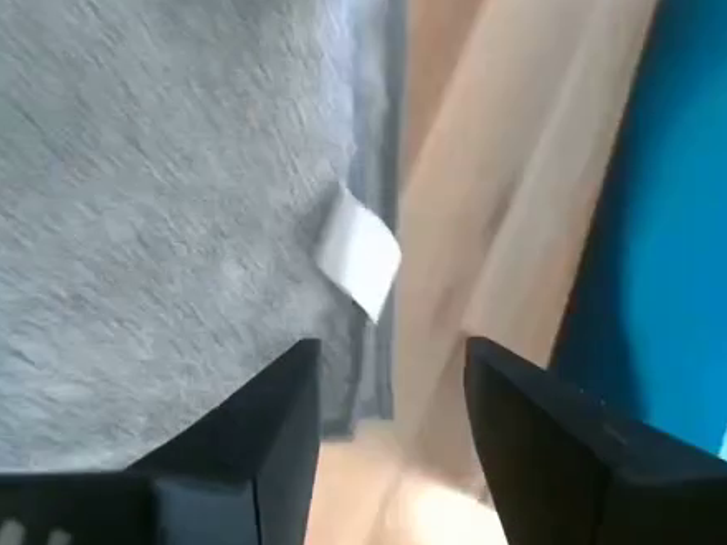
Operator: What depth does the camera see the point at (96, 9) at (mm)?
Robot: 116mm
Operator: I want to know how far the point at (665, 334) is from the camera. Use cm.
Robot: 17.7cm
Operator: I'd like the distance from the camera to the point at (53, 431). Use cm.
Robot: 12.6cm
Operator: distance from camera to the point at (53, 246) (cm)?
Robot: 11.9cm
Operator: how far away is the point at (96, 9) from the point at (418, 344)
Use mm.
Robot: 129mm
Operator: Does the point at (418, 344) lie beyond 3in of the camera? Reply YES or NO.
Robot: YES
